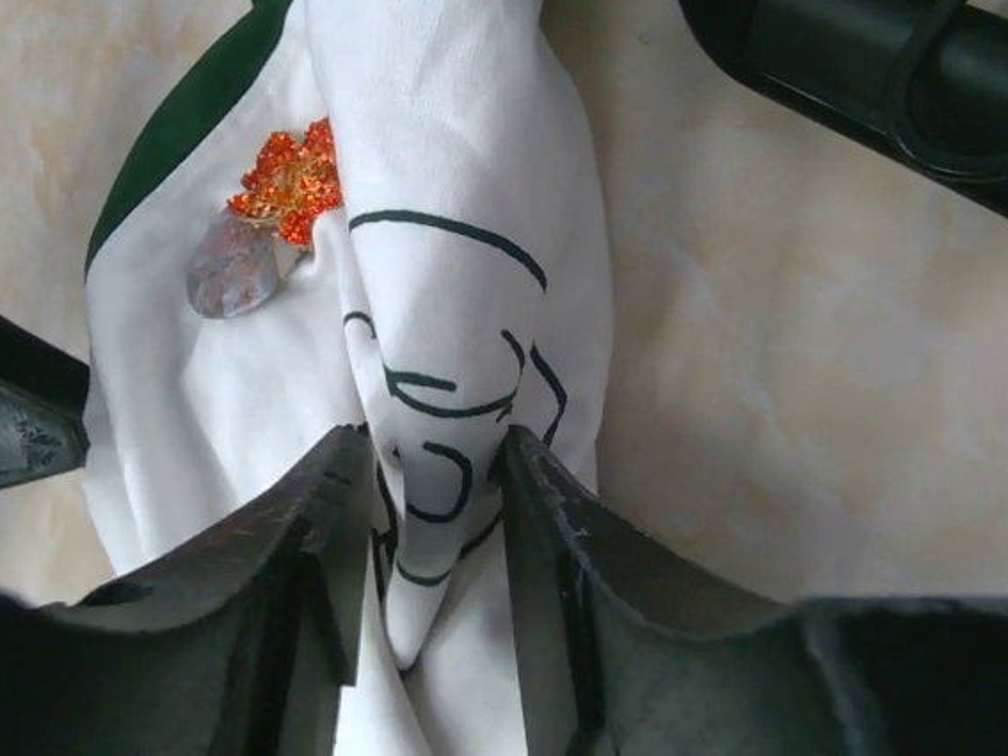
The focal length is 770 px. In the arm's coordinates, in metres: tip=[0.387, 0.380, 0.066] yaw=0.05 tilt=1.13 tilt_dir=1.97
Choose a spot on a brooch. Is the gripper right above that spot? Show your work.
Brooch: pixel (255, 244)
Where the gripper would land: (548, 442)
Error right in the image: about -0.064 m
Error up in the image: about 0.051 m
Image right, in the arm's axes = (cos(yaw), sin(yaw)) = (cos(0.05), sin(0.05)) = (0.999, 0.050)
Image up, in the arm's axes = (-sin(yaw), cos(yaw)) = (-0.050, 0.999)
Move = error right * image right + error up * image up = -0.064 * (0.999, 0.050) + 0.051 * (-0.050, 0.999) = (-0.066, 0.048) m
Goal = tip + move = (0.387, 0.380) + (-0.066, 0.048) = (0.321, 0.428) m
Distance to move = sqrt((-0.066)^2 + 0.048^2) = 0.082 m
Lined up (within 0.02 m)? 0.082 >= 0.02, so no
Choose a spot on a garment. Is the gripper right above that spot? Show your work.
Garment: pixel (432, 333)
Where the gripper would land: (548, 442)
Error right in the image: about 0.016 m, after correcting for the viewing angle (in raw pixels, the point is left of the landing spot)
Error up in the image: about 0.017 m
Image right, in the arm's axes = (cos(yaw), sin(yaw)) = (cos(0.05), sin(0.05)) = (0.999, 0.050)
Image up, in the arm's axes = (-sin(yaw), cos(yaw)) = (-0.050, 0.999)
Move = error right * image right + error up * image up = 0.016 * (0.999, 0.050) + 0.017 * (-0.050, 0.999) = (0.015, 0.018) m
Goal = tip + move = (0.387, 0.380) + (0.015, 0.018) = (0.402, 0.398) m
Distance to move = sqrt(0.015^2 + 0.018^2) = 0.023 m
Lined up (within 0.02 m)? 0.023 >= 0.02, so no
